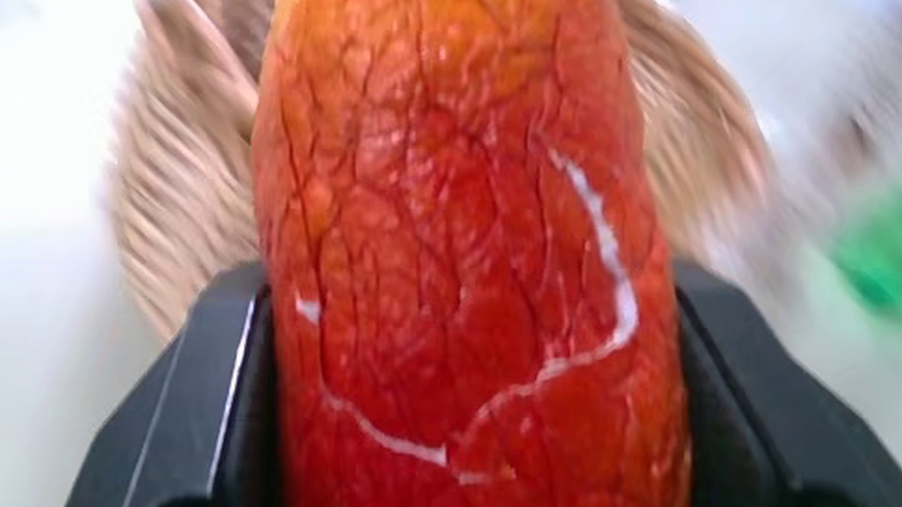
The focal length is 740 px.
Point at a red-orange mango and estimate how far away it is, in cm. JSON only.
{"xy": [468, 276], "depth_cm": 6.1}
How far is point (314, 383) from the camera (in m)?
0.064
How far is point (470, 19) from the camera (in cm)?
6.8
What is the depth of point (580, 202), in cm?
6.5
